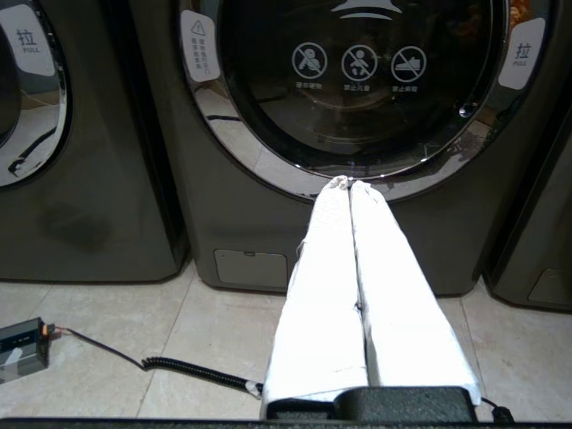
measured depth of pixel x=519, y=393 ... 74.8 centimeters.
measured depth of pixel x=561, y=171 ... 67.4 centimeters.
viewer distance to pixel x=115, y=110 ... 70.4 centimeters.
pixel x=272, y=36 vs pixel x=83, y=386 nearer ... Pixel x=272, y=36.
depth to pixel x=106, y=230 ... 87.5 centimeters.
